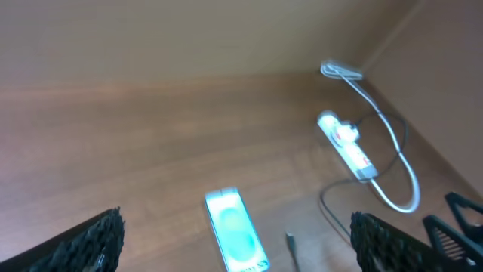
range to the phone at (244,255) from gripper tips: 35.5 cm.
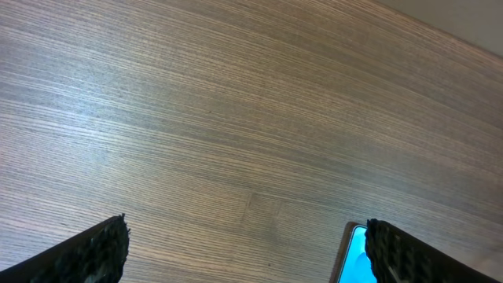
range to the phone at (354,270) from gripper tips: 28.3 cm.
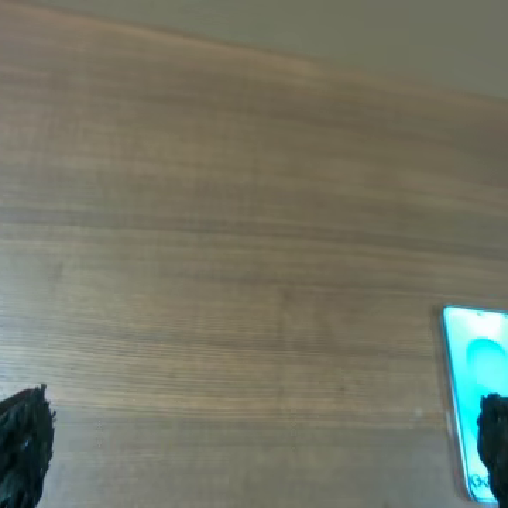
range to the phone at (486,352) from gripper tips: 33.2 cm.
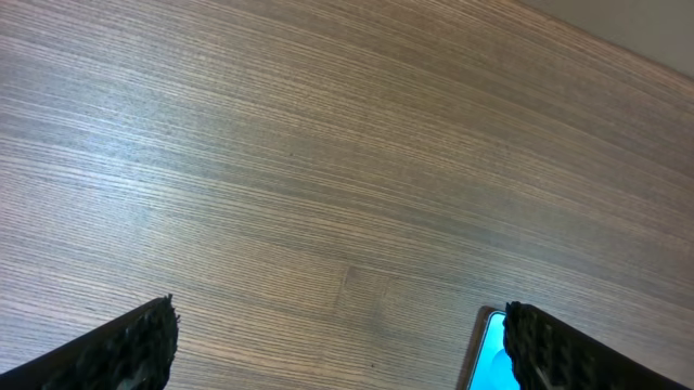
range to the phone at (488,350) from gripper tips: 27.5 cm.
